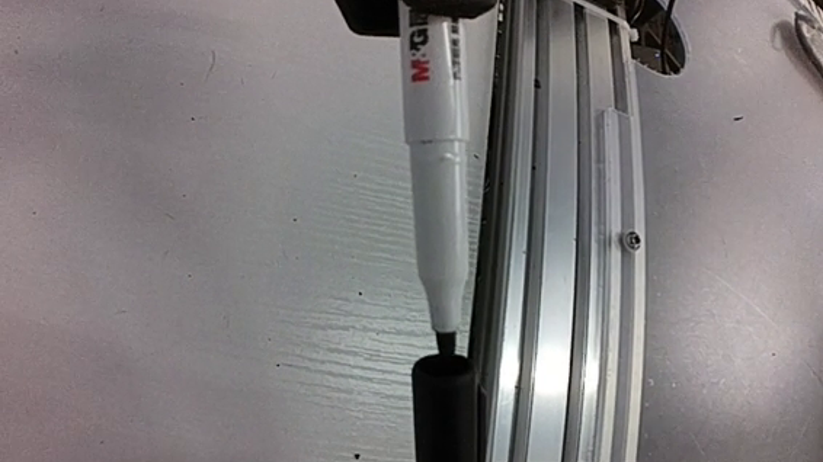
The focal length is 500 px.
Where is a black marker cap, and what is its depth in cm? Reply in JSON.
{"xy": [447, 433], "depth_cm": 7.9}
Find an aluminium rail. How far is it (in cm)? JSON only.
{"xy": [567, 289], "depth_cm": 24.6}
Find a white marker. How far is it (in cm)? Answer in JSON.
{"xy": [434, 143], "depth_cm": 6.9}
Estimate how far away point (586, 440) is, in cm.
23.1
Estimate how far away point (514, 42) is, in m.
0.28
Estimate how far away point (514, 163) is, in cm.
25.3
